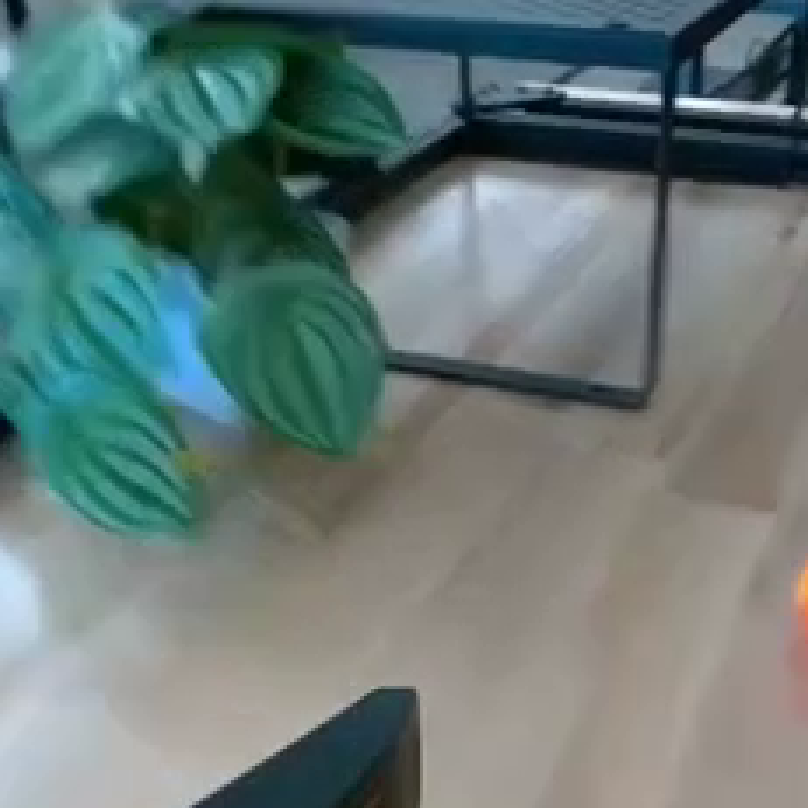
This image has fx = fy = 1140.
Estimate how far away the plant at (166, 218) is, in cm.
38.8
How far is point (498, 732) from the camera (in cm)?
30.0
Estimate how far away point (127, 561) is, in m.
0.364
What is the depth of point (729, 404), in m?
0.456
